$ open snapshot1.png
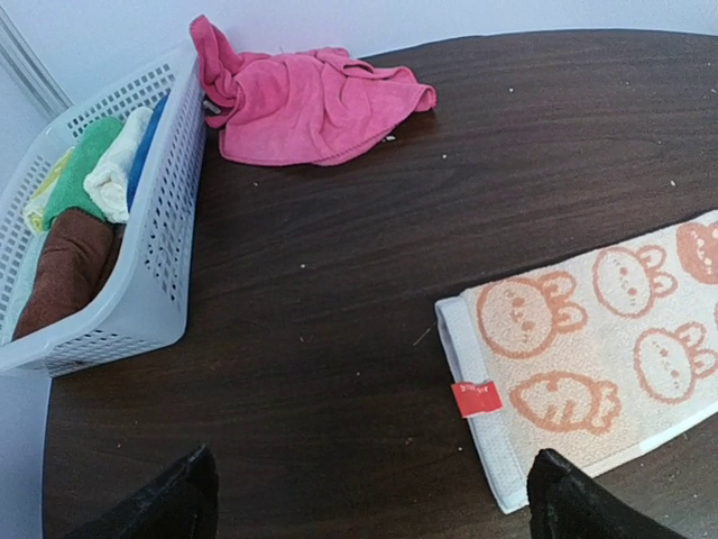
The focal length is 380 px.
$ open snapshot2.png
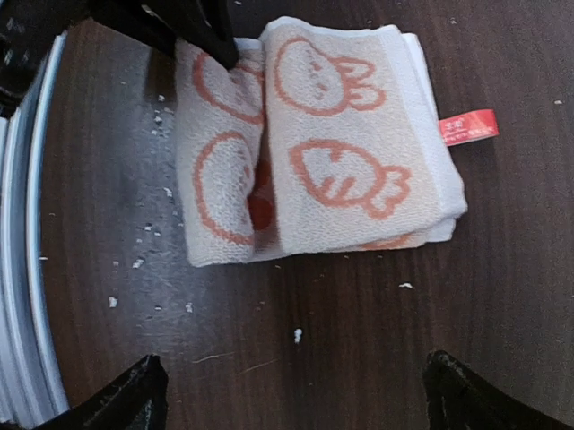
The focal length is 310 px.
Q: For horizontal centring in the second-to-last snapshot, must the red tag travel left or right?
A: Left.
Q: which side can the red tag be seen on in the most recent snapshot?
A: Right.
